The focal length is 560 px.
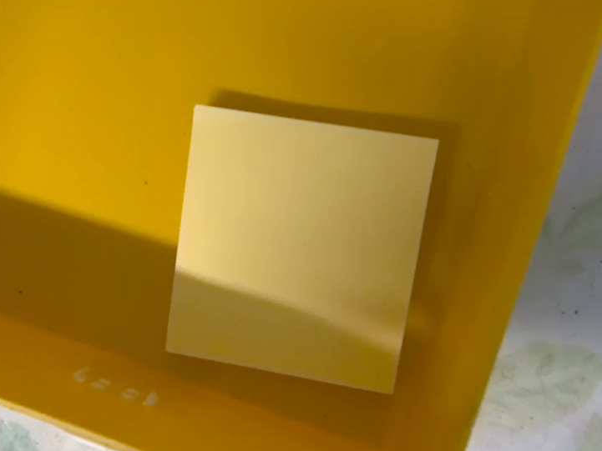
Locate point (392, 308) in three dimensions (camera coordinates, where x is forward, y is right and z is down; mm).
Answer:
(183, 28, 26)

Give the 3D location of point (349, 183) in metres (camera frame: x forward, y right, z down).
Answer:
(0.184, 0.014, -0.011)

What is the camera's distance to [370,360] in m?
0.184

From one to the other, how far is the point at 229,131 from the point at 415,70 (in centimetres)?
6.5

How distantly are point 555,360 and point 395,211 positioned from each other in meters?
0.073

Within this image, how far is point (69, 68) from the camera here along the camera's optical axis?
7.82 inches

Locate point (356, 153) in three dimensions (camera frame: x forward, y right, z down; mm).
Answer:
(184, 16, -20)

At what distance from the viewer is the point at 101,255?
19.7cm

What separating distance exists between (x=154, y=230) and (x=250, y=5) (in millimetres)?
79

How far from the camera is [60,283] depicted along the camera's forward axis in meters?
0.196

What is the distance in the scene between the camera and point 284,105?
7.81 inches

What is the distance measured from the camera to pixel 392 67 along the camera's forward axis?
0.651 feet

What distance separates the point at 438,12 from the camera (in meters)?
0.199

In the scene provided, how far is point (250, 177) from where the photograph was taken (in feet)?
0.602

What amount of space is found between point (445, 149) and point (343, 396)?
0.085m

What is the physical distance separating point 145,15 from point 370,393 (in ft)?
0.477

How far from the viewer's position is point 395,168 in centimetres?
18.3

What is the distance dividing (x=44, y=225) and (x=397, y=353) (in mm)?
131
